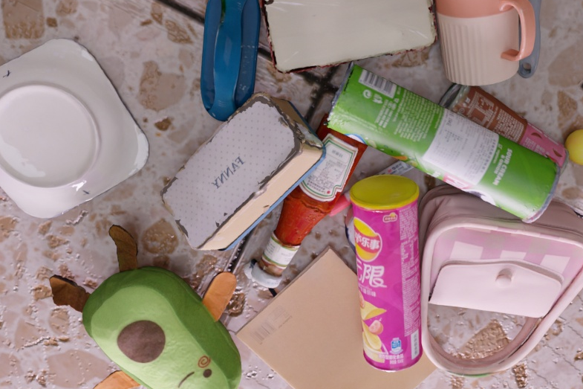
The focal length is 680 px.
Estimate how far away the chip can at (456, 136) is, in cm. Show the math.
Opposite edges: (336, 93), (552, 197)
True span across the view ≈ 24.0 cm
Span in the image = √((552 − 336)² + (197 − 93)²) = 240 px
Distance from the camera = focal length × true span / span in the image = 680 × 24.0 / 240 = 68.0 cm
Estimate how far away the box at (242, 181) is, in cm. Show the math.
Opposite edges: (181, 231), (299, 113)
True span across the view ≈ 17.3 cm
Span in the image = √((299 − 181)² + (231 − 113)²) = 167 px
Distance from the camera = focal length × true span / span in the image = 680 × 17.3 / 167 = 70.4 cm
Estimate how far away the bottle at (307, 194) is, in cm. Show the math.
Opposite edges: (343, 134), (265, 287)
True span across the view ≈ 18.7 cm
Span in the image = √((343 − 265)² + (287 − 134)²) = 172 px
Distance from the camera = focal length × true span / span in the image = 680 × 18.7 / 172 = 73.9 cm
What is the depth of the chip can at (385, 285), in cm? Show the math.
Opposite edges: (382, 175), (386, 371)
True span across the view ≈ 21.2 cm
Span in the image = √((386 − 382)² + (371 − 175)²) = 196 px
Distance from the camera = focal length × true span / span in the image = 680 × 21.2 / 196 = 73.6 cm
